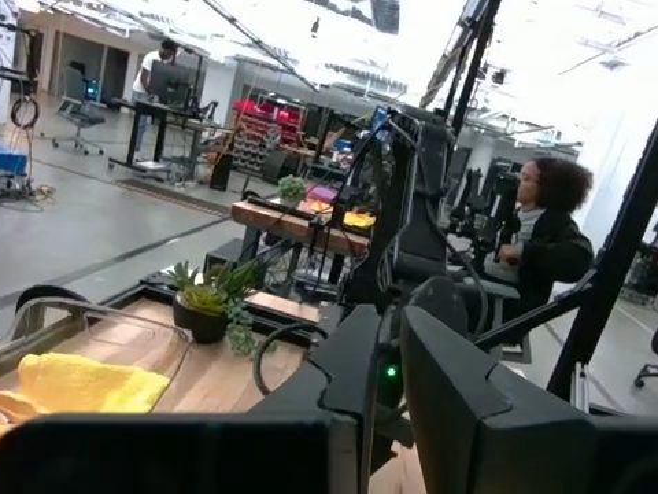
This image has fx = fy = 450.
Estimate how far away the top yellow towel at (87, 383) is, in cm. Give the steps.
True size ~ 14.2 cm
Endpoints: (19, 383), (167, 383)
Size in pixels = 167 - 19 = 148 px
Distance from the camera = focal length * true size / size in pixels = 450 * 14.2 / 148 = 43.2 cm
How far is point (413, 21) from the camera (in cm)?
469.2
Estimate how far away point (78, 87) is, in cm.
512.3
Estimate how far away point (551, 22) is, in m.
4.11
